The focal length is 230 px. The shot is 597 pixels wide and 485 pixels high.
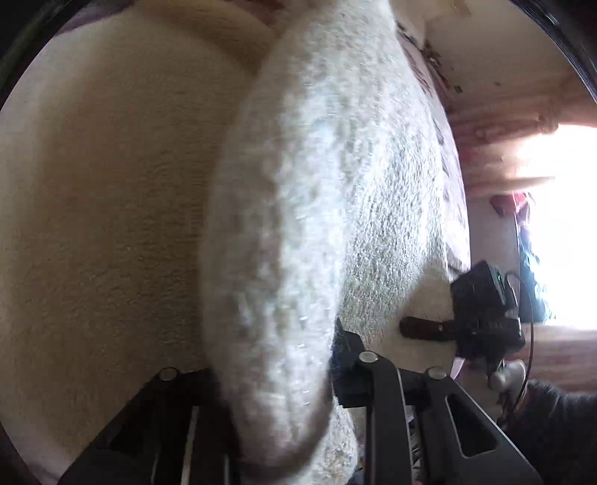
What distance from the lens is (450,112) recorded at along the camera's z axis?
3.797 feet

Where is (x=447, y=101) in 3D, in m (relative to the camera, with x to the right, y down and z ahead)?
(1.033, -1.047, 1.077)

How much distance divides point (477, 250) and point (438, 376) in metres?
1.553

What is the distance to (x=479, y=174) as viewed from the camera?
1042 millimetres

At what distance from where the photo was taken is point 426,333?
0.620 feet

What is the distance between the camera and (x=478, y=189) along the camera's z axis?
1.047 metres

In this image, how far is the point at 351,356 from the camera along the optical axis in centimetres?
8.2

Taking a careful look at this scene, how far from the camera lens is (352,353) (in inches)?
3.33

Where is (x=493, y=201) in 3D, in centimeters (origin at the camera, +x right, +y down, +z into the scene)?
(122.8, -32.4, 103.2)

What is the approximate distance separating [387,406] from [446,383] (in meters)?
0.026

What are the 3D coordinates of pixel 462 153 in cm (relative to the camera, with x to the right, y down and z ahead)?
(108.3, -65.6, 111.9)

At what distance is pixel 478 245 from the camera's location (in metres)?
1.146

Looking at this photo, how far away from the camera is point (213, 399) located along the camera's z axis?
0.210ft

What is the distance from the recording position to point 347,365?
78mm
